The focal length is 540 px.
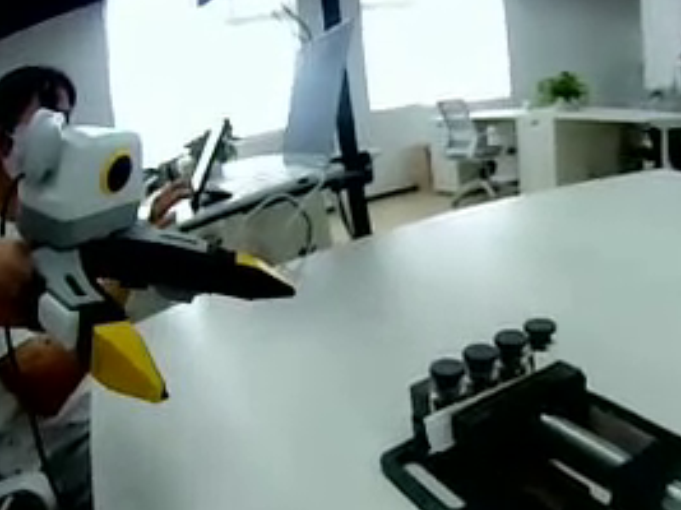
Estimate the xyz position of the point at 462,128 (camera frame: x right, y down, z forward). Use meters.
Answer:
(0.892, -1.006, 4.094)

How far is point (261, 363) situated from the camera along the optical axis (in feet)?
1.566

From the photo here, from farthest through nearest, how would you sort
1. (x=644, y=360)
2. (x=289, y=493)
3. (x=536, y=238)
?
(x=536, y=238) → (x=644, y=360) → (x=289, y=493)

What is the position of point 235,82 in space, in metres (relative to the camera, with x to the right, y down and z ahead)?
(-0.854, -1.327, 3.976)

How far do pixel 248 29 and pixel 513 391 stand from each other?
4151 mm

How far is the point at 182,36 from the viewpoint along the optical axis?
3.781 m

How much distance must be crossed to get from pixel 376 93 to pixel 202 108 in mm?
1429

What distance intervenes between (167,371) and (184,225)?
1.071 feet

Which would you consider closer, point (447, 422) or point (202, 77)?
point (447, 422)

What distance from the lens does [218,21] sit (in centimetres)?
382.0

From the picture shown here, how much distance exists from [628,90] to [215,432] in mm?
5830

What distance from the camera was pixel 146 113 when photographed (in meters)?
3.845

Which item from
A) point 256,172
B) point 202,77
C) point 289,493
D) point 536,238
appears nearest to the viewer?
point 289,493

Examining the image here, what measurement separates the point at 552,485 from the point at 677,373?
17.3 cm

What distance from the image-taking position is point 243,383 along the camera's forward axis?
449 millimetres

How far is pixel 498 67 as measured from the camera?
4.673 metres

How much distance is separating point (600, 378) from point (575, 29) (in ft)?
17.614

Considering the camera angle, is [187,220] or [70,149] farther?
[187,220]

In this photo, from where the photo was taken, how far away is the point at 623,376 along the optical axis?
330mm

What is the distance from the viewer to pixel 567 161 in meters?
3.311

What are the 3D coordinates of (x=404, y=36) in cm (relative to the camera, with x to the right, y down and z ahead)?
(41.9, -189.4, 440.7)

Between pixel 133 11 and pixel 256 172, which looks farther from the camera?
pixel 133 11

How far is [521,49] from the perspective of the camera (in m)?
4.652
